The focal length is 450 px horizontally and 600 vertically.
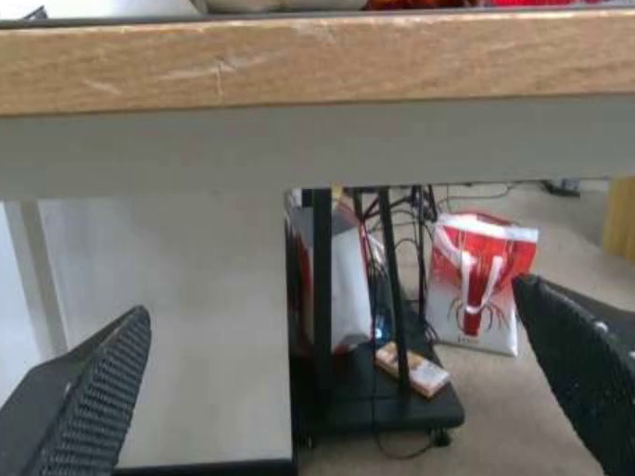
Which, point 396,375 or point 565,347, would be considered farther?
point 396,375

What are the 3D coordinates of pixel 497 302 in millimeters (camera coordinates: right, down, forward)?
(528, 145, 1358)

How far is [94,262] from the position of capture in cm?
83.0

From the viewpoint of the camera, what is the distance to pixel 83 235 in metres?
0.815

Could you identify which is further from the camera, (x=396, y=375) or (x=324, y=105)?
(x=396, y=375)

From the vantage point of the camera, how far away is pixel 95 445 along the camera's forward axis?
9.1 centimetres

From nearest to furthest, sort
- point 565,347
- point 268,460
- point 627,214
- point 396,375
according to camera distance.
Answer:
1. point 565,347
2. point 268,460
3. point 396,375
4. point 627,214

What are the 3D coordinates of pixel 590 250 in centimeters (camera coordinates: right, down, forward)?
(122.7, 4.6, 209.4)

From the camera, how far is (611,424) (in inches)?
3.38

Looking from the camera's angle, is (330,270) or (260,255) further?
(330,270)

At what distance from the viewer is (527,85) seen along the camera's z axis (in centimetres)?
15.7

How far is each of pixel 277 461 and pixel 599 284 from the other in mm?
1458

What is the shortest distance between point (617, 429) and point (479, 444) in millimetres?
1123

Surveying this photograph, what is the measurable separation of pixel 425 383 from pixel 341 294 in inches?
10.35

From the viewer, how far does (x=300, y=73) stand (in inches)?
5.97

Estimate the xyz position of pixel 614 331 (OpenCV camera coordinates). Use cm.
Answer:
(5.6, 1.3, 8.7)

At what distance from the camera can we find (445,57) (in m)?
0.153

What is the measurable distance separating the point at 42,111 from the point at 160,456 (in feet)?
3.042

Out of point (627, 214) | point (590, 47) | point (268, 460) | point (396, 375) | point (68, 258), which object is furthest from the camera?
point (627, 214)

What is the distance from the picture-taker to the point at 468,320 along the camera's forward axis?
1.397 metres

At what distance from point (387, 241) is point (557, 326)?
0.943 m

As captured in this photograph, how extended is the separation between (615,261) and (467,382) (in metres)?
1.122

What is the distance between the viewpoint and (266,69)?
151mm
